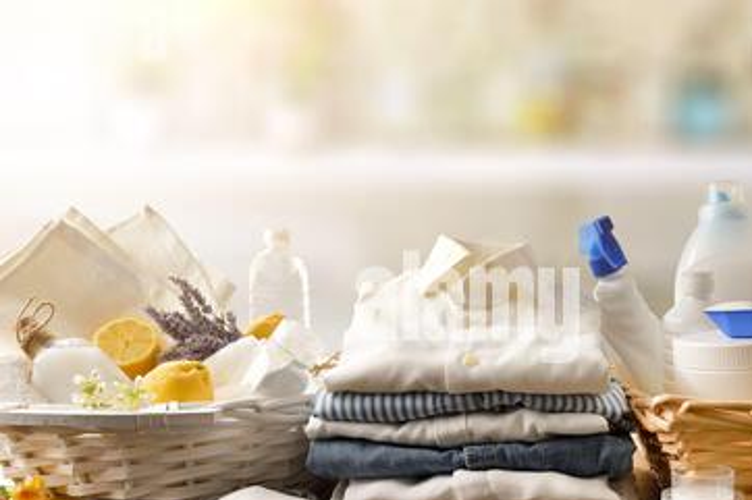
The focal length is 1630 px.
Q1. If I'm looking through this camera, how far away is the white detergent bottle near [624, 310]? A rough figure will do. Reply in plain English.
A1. Looks like 1.6 m.

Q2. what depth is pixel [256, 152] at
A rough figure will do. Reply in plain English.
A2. I'd estimate 1.8 m.

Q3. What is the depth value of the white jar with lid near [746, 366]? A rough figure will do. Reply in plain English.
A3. It's about 1.5 m away.

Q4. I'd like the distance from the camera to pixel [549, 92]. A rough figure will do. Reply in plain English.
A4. Depth: 1.8 m.

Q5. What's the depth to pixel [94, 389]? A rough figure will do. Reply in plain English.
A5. It's about 1.5 m away.

